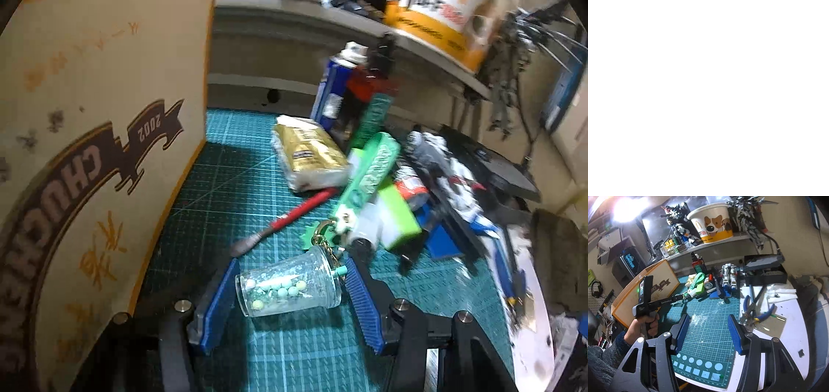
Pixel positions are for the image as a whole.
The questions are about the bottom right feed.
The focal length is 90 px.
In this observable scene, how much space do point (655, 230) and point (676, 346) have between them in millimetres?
653

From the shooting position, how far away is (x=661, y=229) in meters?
0.437

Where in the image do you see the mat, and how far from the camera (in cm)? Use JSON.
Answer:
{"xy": [708, 339], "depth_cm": 20.5}

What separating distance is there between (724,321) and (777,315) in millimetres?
138

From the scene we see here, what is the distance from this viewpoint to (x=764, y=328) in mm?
173

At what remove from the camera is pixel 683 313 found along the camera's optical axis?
302 millimetres

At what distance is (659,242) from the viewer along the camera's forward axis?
42.1 cm

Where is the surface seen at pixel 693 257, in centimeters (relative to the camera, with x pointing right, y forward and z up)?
(-5.8, 35.2, 14.3)

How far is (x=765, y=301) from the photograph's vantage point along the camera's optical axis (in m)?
0.219

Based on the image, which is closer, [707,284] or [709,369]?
[709,369]

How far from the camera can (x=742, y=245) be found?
15.50 inches

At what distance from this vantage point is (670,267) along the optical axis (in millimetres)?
414

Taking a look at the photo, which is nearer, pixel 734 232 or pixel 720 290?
pixel 720 290

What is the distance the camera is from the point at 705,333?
22.0cm

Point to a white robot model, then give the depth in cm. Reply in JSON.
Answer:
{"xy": [729, 277], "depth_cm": 30.8}

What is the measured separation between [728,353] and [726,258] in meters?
0.421

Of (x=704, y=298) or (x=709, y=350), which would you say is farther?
(x=704, y=298)

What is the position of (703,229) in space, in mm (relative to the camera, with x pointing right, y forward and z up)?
(-15, 279, 230)

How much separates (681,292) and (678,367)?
308 mm
